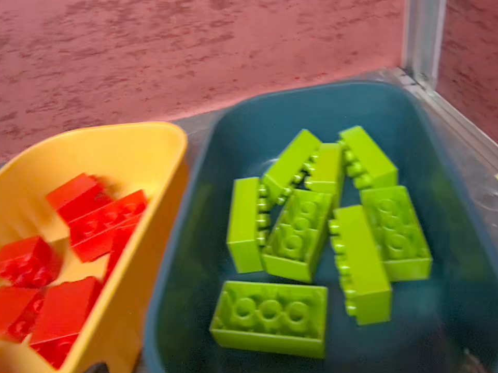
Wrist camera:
Which way the lime oblong brick @ column 399, row 236 moves to reach the oblong green lego @ column 247, row 214, left or right in the image: left.
Left/right direction to push the lime green brick @ column 268, row 317 to the lime oblong brick @ column 399, row 236: right.
The way the lime green brick @ column 268, row 317 must go, vertically in the frame, to land at the oblong green lego @ column 247, row 214 is up.
In image terms, the vertical direction the lime oblong brick @ column 399, row 236 must move to reach the lime green brick @ column 268, row 317 is down.
